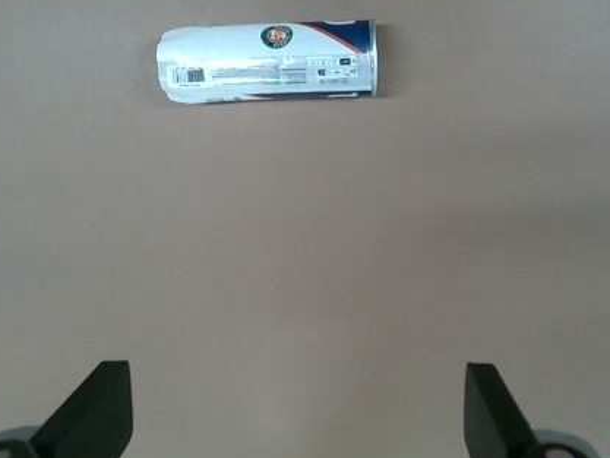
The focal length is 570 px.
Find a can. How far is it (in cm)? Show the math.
Position in the image: (278, 59)
Opposite edges: (158, 66), (376, 57)
Apparent span = sqrt((376 - 158)^2 + (66 - 57)^2) = 218 px
Real span ≈ 20.6 cm
Distance = focal length * real span / apparent span = 570 * 20.6 / 218 = 53.9 cm
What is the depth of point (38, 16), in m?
0.598
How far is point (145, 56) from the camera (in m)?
0.603
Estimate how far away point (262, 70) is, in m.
0.534
